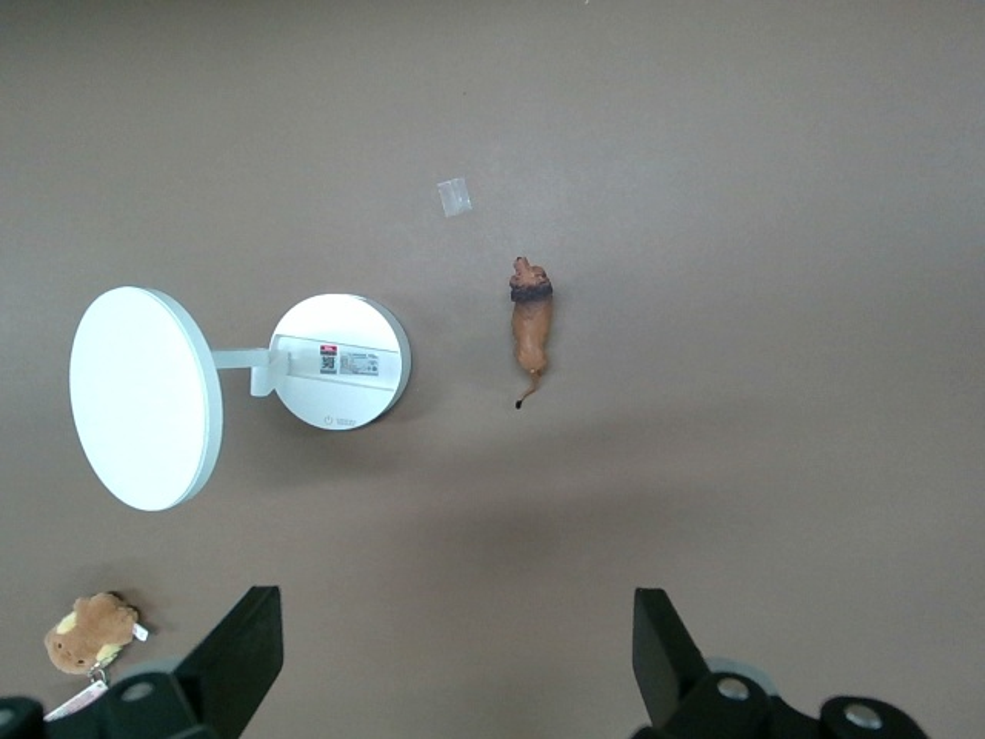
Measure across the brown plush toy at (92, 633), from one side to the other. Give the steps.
True span ~ 5.9 cm
Edges: (73, 611), (113, 658)
Span in pixels = sqrt((113 - 73)**2 + (658 - 611)**2) = 62 px
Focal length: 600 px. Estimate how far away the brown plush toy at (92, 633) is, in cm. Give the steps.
Distance from the camera = focal length * true span / span in pixels = 600 * 5.9 / 62 = 57.1 cm
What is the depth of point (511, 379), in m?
0.537
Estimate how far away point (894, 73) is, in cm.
48.6
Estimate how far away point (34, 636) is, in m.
0.604
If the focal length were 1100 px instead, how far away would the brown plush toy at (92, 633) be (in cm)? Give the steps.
Distance from the camera = focal length * true span / span in pixels = 1100 * 5.9 / 62 = 104.7 cm
